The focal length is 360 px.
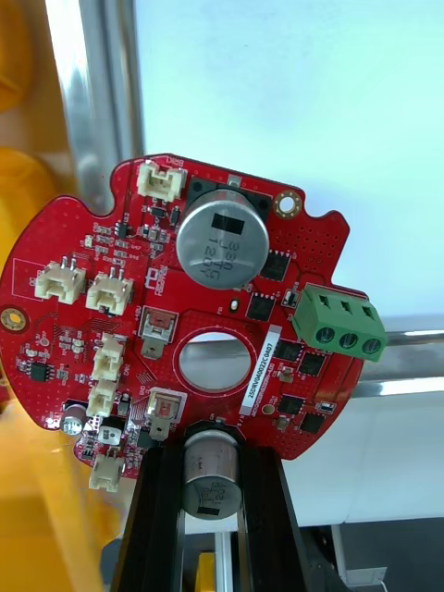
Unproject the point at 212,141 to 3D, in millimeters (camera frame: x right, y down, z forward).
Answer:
(0, -68, 169)

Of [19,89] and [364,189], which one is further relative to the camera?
[364,189]

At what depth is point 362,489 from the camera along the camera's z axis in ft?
0.951

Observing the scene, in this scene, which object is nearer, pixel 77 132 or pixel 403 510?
pixel 77 132

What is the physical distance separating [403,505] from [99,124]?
1.179ft

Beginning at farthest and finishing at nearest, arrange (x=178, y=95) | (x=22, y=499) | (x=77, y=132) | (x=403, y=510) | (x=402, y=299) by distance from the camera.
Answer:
1. (x=403, y=510)
2. (x=22, y=499)
3. (x=402, y=299)
4. (x=178, y=95)
5. (x=77, y=132)

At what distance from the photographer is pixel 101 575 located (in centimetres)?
20.3

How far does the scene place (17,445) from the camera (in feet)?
0.782

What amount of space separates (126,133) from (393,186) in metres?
0.133

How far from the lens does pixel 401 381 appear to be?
0.200 m

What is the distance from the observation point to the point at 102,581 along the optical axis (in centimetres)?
20.4

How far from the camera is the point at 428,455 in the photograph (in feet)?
0.913

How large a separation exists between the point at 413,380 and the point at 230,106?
0.173m

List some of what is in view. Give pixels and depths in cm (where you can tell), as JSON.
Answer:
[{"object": "round circuit board", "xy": [185, 304]}, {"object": "metal tray", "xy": [88, 110], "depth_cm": 13.5}]

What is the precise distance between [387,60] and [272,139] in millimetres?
59

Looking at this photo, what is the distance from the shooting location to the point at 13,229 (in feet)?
0.548

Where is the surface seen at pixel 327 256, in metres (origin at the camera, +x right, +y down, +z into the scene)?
(0.028, -0.008, 0.090)

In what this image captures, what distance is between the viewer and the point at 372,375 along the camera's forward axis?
0.665 feet
